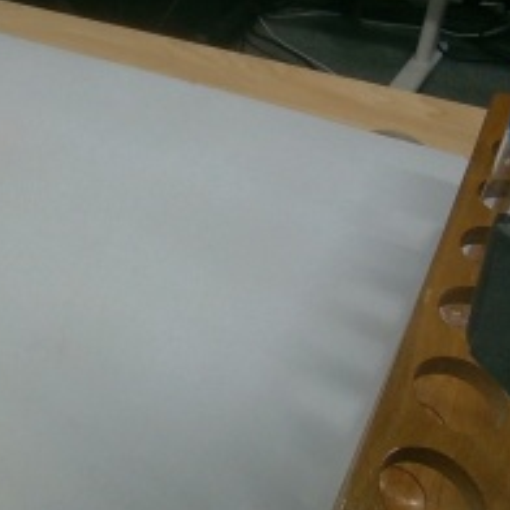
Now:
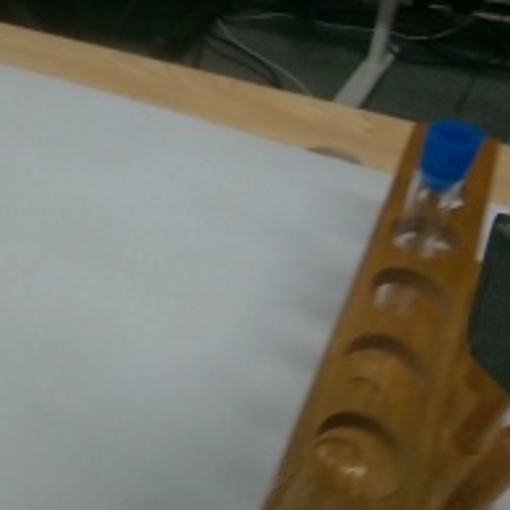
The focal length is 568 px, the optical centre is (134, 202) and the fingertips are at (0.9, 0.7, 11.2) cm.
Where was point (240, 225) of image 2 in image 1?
[306, 203]
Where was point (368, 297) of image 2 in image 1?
[455, 255]
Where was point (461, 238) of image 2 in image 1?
out of view
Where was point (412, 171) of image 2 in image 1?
[502, 131]
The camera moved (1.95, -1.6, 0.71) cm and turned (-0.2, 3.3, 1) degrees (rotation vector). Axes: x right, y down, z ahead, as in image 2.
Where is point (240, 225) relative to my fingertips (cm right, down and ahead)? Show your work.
In image 1: (306, 203)
Lens distortion: small
Without the rotation = (306, 203) rotated by (0.2, -3.3, -1) degrees = (271, 198)
Parallax in x = 271 − 240 = 31 px
Pixels from centre = 271 − 134 = 137 px
Depth = (focal length × move right − pixels from centre × move ahead) / parallax = (568 × 1.95 − 137 × 0.71) / 31 = (1107.6 − 97.27) / 31 = 1010.33 / 31 = 32.6 cm
Right of the camera = (x − centre x) × depth / focal length = (240 − 134) × 32.6 / 568 = 6.1 cm
Down from the camera = (y − centre y) × depth / focal length = (225 − 202) × 32.6 / 568 = 1.3 cm
Offset = (right, down, depth) − fingertips = (6.1, 1.3, 32.6) − (0.9, 0.7, 11.2) = (5.2, 0.6, 21.4) cm
Is that point where the fingertips would close? no
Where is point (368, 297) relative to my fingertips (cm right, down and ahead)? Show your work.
In image 1: (455, 255)
Lens distortion: small
Without the rotation = (455, 255) rotated by (0.2, -3.3, -1) degrees = (414, 246)
Parallax in y = 246 − 297 = -51 px
Pixels from centre = 246 − 202 = 44 px
Depth = (focal length × move down − pixels from centre × move ahead) / parallax = (568 × (-1.6) − 44 × 0.71) / (-51) = (-908.8 − 31.24) / (-51) = -940.04 / (-51) = 18.4 cm
Right of the camera = (x − centre x) × depth / focal length = (368 − 134) × 18.4 / 568 = 7.6 cm
Down from the camera = (y − centre y) × depth / focal length = (297 − 202) × 18.4 / 568 = 3.1 cm
Offset = (right, down, depth) − fingertips = (7.6, 3.1, 18.4) − (0.9, 0.7, 11.2) = (6.7, 2.4, 7.2) cm
Is that point where the fingertips would close? no
